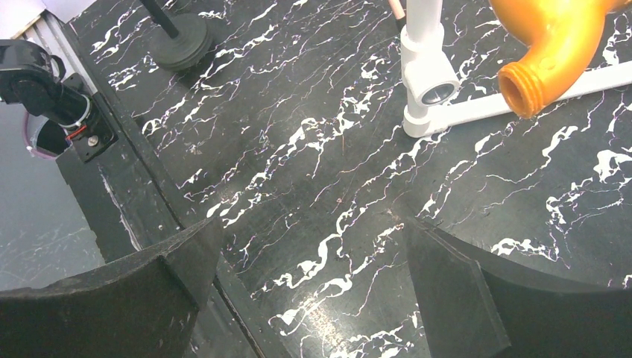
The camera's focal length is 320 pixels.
From the look of it, the point at (245,79) is fifty-one centimetres from the camera.
Along the camera's viewing axis, the point at (461,261) is nine centimetres out.
Straight-line distance, the point at (246,139) to the point at (263,192): nine centimetres.
The range from the camera to the point at (32,178) is fifty-five centimetres.
The depth of the point at (53,214) exceeds that of the point at (424,203) by thirteen centimetres.
From the look of it, the point at (246,139) is forty-eight centimetres from the camera.
The point at (53,214) and the point at (245,79) are thirty-eight centimetres apart.
